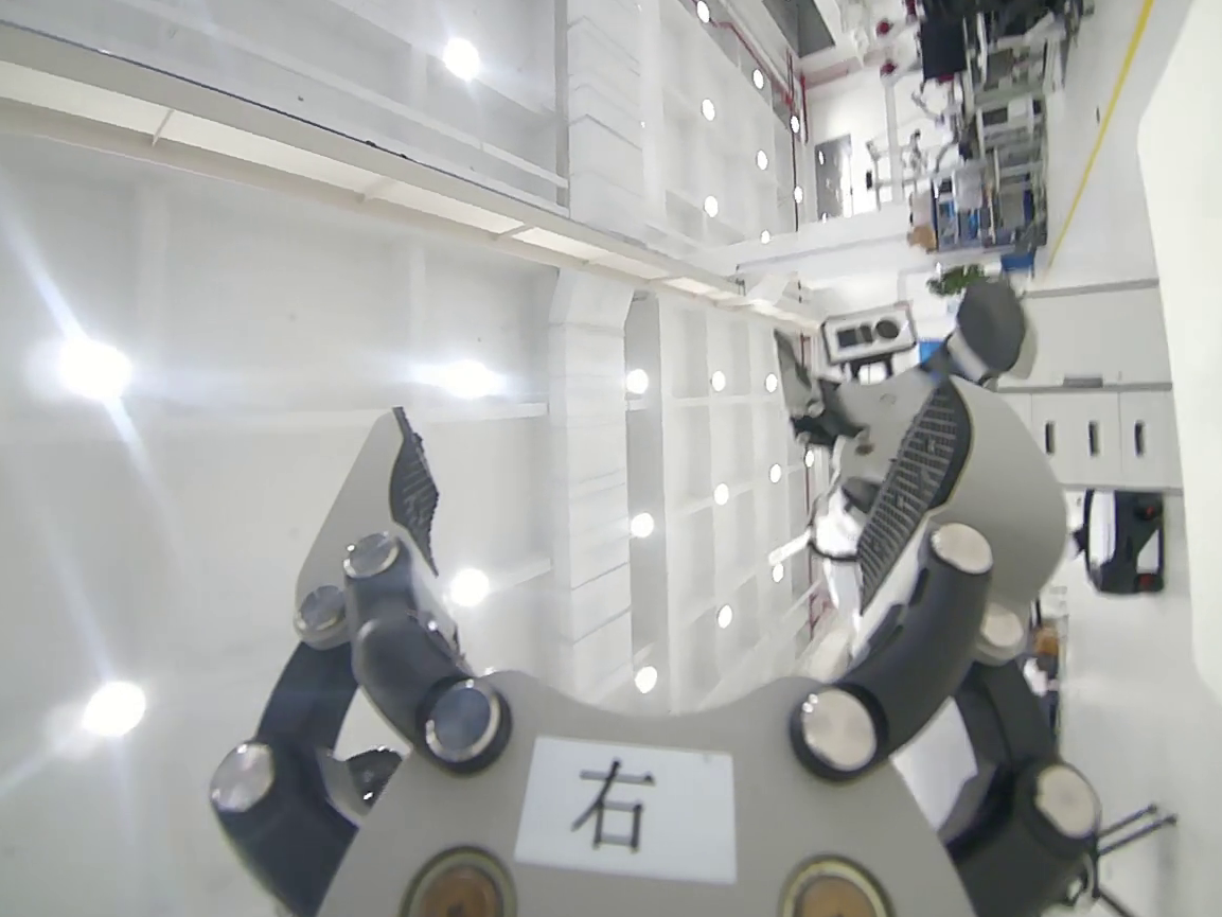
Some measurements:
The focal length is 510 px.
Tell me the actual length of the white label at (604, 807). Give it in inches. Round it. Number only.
1

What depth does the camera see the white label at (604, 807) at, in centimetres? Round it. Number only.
6

